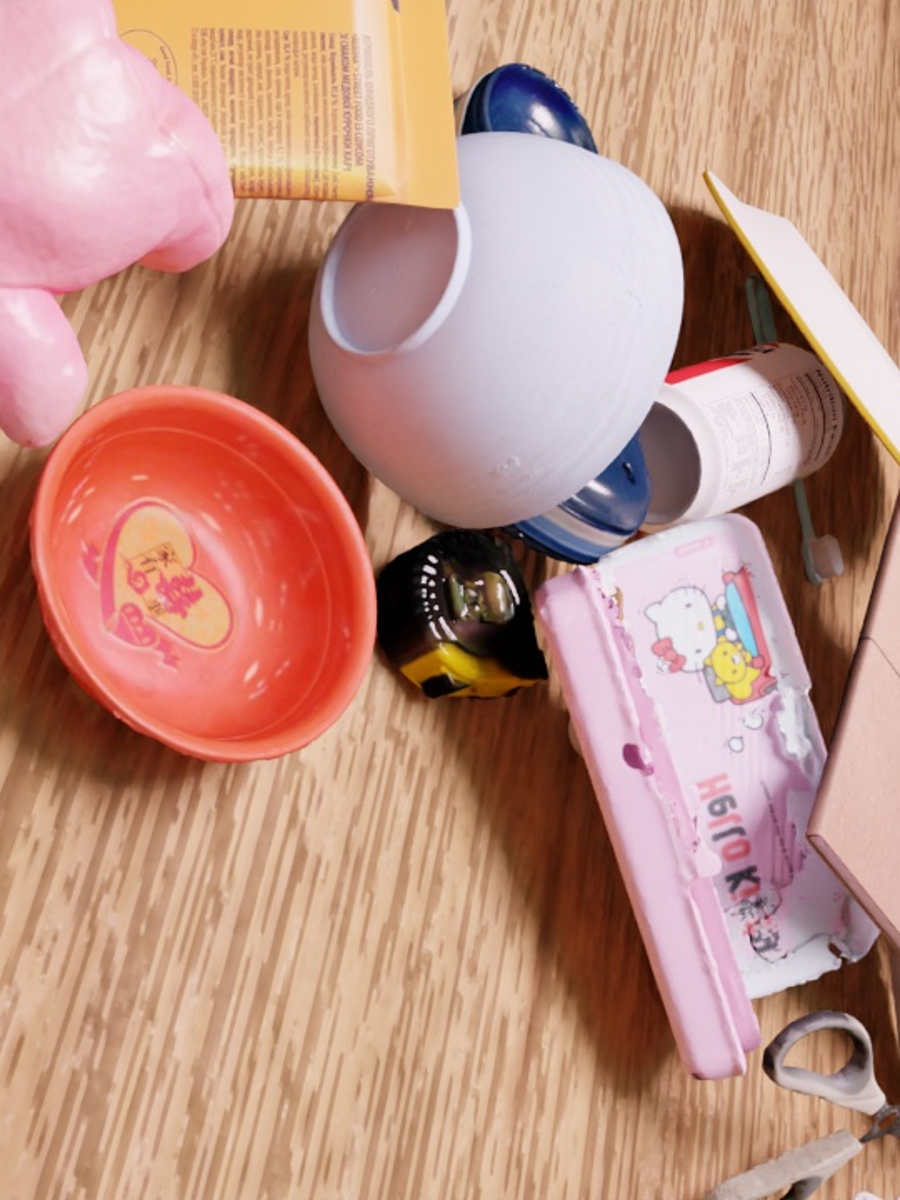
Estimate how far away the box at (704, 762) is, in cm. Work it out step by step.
Edges: (576, 569), (743, 1072)
Actual span: about 20.9 cm
Apparent span = sqrt((743 - 576)^2 + (1072 - 569)^2) = 530 px
Focal length: about 1530 px
Depth = focal length * actual span / apparent span = 1530 * 20.9 / 530 = 60.3 cm
